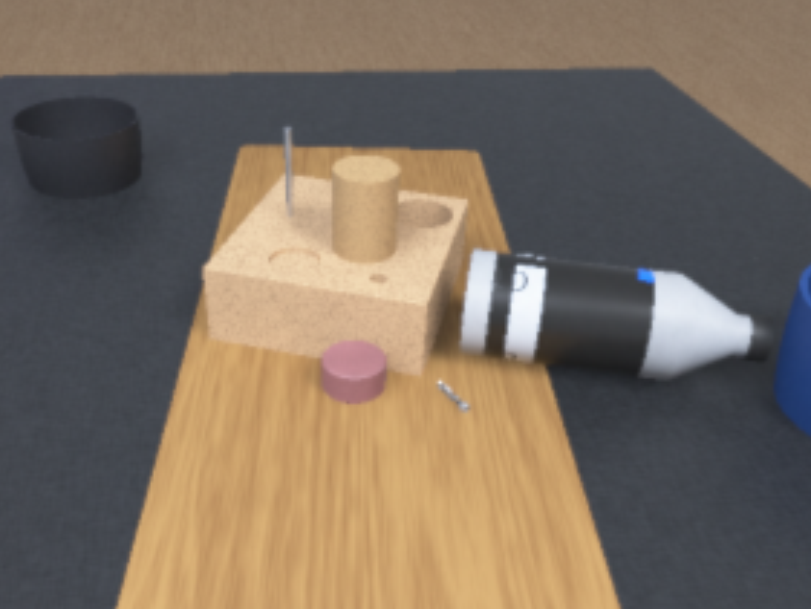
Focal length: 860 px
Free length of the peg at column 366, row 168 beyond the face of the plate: 5.8 cm
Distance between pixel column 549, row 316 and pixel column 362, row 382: 12.2 cm
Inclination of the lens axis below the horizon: 32°
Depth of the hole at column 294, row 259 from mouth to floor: 0.4 cm
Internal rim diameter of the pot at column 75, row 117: 10.3 cm
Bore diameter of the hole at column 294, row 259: 3.4 cm
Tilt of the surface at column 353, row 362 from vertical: 88°
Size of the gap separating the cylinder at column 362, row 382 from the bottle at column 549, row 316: 4.9 cm
